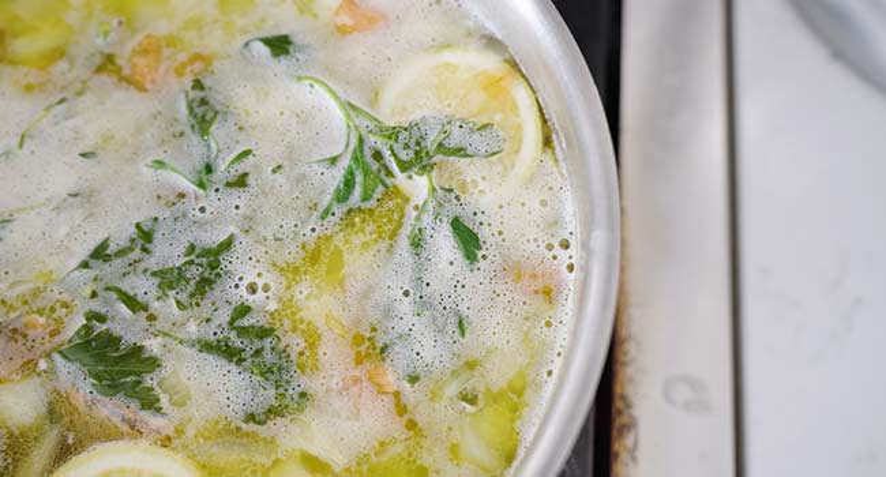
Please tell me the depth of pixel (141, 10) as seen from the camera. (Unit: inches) Around 22.1 inches.
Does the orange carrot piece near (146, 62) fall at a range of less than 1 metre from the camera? Yes.
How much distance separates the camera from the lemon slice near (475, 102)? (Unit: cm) Around 54.2 centimetres.
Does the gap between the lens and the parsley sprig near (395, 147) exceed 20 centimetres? Yes.
